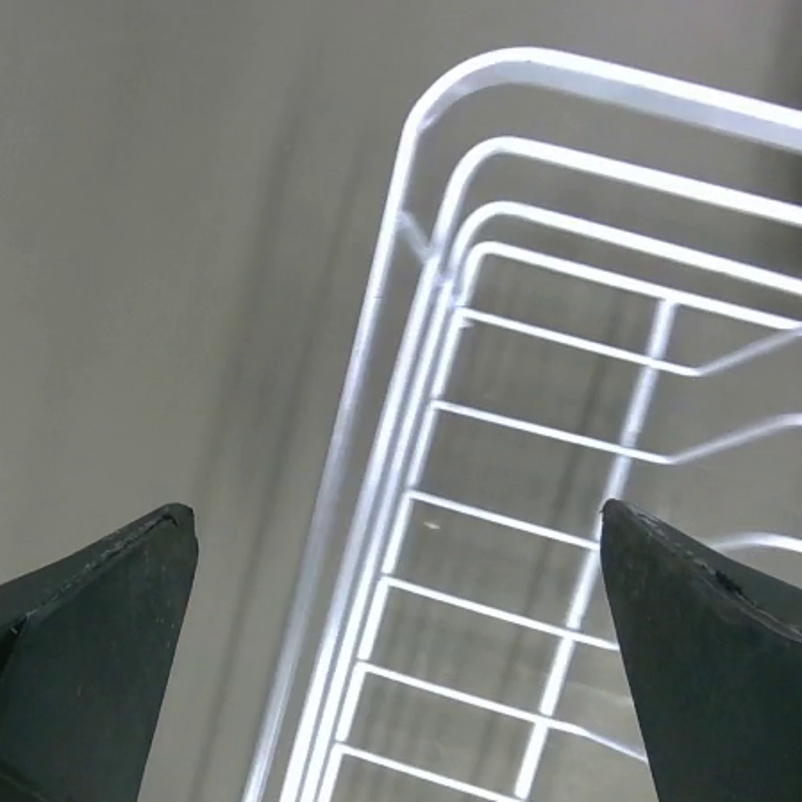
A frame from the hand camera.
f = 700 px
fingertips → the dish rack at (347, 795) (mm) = 156
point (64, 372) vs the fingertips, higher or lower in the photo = higher
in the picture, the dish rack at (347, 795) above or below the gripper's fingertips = below
